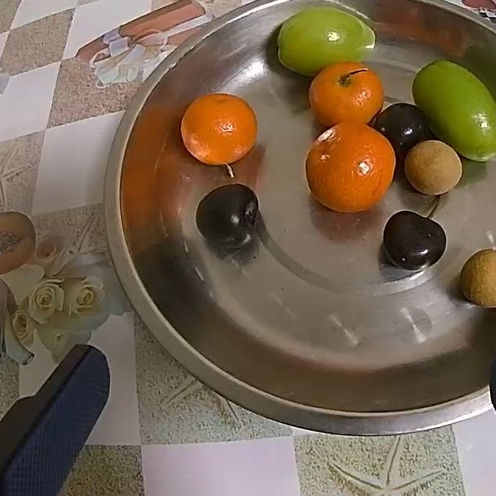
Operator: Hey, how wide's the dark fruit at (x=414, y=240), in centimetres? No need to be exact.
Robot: About 3 cm across.
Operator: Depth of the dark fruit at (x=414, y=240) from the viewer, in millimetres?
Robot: 180 mm.
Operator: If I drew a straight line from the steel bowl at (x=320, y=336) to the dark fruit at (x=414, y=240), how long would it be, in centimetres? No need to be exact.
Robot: roughly 6 cm
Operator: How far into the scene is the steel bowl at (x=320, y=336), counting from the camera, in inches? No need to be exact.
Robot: It's 7 in away.
